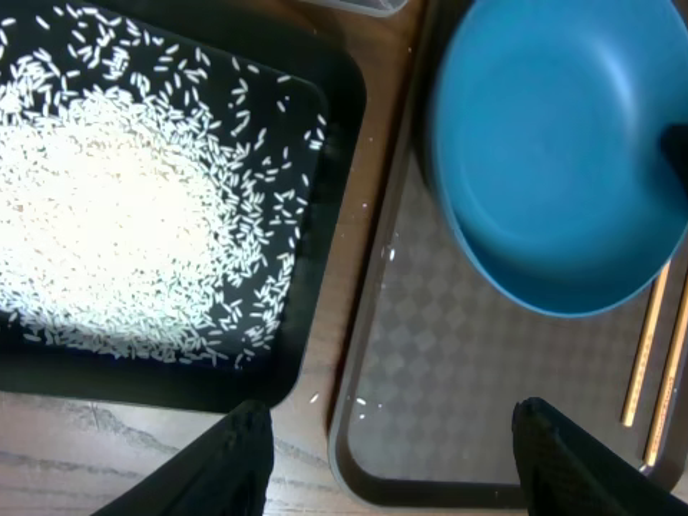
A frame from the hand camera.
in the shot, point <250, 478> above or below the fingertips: below
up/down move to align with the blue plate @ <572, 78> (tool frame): 4.5 cm up
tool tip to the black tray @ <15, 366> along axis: 9.6 cm
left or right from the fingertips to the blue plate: right
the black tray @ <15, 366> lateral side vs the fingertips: left
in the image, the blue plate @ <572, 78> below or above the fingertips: above
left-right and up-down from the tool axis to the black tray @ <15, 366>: 17.0 cm left and 6.5 cm down
